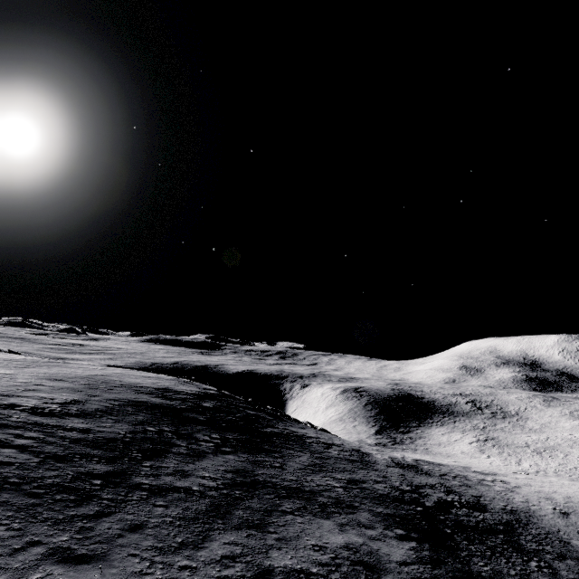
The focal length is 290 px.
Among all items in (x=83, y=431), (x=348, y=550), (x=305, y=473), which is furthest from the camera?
(x=305, y=473)

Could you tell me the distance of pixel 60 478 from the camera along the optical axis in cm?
1028

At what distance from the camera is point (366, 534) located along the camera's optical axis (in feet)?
41.3

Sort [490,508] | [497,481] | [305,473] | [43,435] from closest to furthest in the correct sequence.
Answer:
[43,435], [305,473], [490,508], [497,481]

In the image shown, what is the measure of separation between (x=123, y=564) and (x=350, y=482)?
13.9m

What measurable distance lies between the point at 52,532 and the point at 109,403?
12.9m

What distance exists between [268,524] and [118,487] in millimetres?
5805

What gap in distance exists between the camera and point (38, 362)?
31156mm

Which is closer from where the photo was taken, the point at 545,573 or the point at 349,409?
the point at 545,573

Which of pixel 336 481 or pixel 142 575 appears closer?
pixel 142 575

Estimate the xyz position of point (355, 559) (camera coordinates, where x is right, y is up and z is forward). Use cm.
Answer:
(242, -985, 1055)

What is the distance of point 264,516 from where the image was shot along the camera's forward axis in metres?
11.6

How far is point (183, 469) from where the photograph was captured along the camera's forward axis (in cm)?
1352

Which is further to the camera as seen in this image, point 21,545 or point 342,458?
point 342,458

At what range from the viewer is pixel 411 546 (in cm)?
1262

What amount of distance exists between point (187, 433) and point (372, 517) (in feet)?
36.8

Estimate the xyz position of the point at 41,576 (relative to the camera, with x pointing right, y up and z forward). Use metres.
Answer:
(-5.59, -6.47, 6.52)

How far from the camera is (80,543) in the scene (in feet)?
25.4

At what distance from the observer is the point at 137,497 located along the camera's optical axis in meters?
10.5

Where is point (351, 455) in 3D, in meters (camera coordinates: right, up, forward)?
(5.04, -13.51, 23.56)

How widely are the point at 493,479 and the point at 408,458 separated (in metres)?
7.29

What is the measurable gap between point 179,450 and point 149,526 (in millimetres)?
6356

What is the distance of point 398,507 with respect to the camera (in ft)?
53.1
